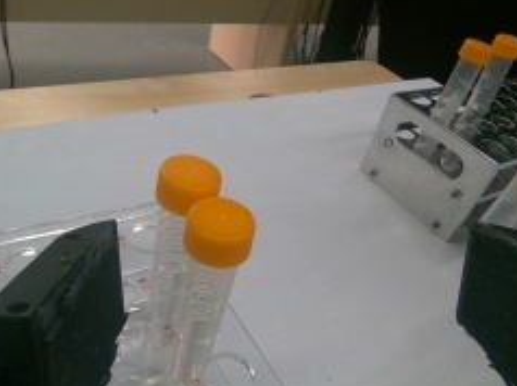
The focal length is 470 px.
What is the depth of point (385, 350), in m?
0.271
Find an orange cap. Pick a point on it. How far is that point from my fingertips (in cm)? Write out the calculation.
Where the fingertips would meet: at (284, 251), depth ≈ 11.2 cm
Orange cap: at (218, 220), depth ≈ 13.8 cm
Ahead = object depth - fingertip depth = 13.8 - 11.2 = 2.6 cm
Right of the fingertips ≈ -1.7 cm
Down from the fingertips ≈ -0.9 cm
Distance = sqrt(ahead^2 + right^2 + down^2) = sqrt(2.6^2 + (-1.7)^2 + (-0.9)^2) = 3.2 cm
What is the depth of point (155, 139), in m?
0.387
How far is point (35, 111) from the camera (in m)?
0.420
